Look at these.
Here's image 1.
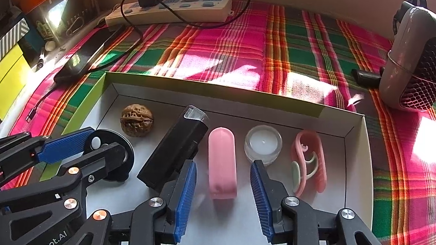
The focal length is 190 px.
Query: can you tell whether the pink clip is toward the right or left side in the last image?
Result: right
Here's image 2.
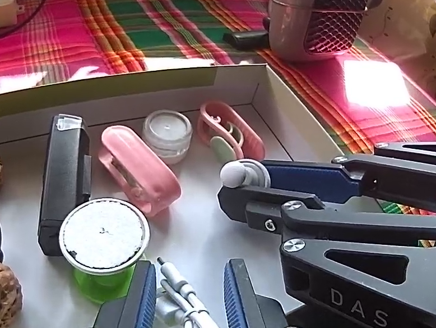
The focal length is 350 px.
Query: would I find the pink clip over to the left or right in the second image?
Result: left
